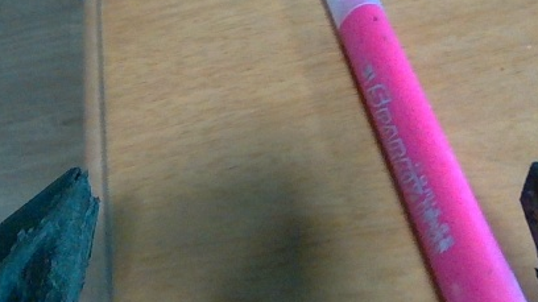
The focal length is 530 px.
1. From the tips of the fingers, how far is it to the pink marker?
4.6 cm
